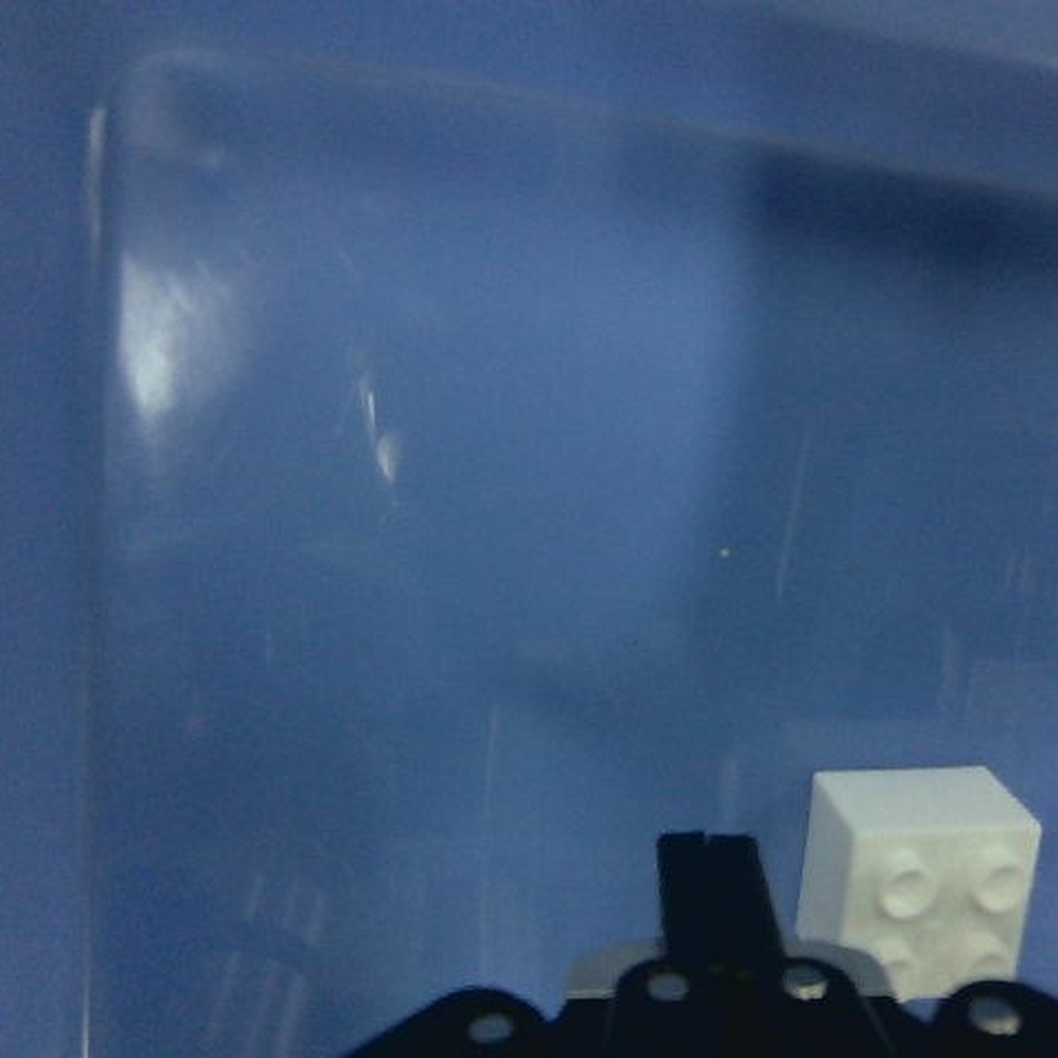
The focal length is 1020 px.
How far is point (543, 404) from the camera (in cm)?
15.2
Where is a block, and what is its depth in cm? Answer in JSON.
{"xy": [920, 854], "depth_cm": 16.1}
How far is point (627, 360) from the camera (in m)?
0.15
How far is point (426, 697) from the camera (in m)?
0.16
